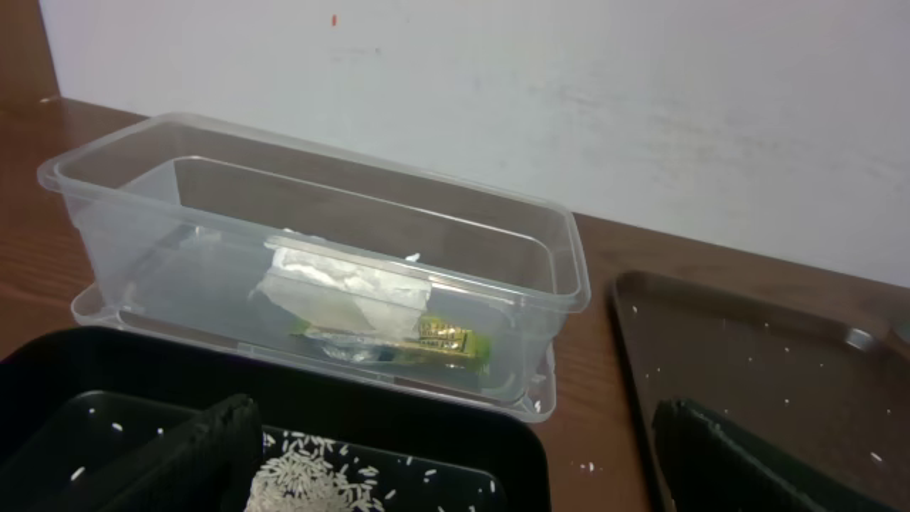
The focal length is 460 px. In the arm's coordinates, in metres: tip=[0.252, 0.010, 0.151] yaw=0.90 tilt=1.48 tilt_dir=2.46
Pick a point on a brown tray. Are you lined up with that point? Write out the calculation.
Brown tray: at (778, 367)
Where the gripper would land if it went straight down: below the image
Error right in the image ≈ 0.329 m
Error up in the image ≈ 0.239 m
Image right, in the arm's axes = (cos(yaw), sin(yaw)) = (cos(0.90), sin(0.90)) = (0.622, 0.783)
Image up, in the arm's axes = (-sin(yaw), cos(yaw)) = (-0.783, 0.622)
Move = error right × image right + error up × image up = 0.329 × (0.622, 0.783) + 0.239 × (-0.783, 0.622) = (0.018, 0.406) m
Goal = tip + move = (0.252, 0.010) + (0.018, 0.406) = (0.270, 0.416) m
Distance to move = √(0.018² + 0.406²) = 0.406 m
Lined up (within 0.02 m)? 0.406 ≥ 0.02, so no
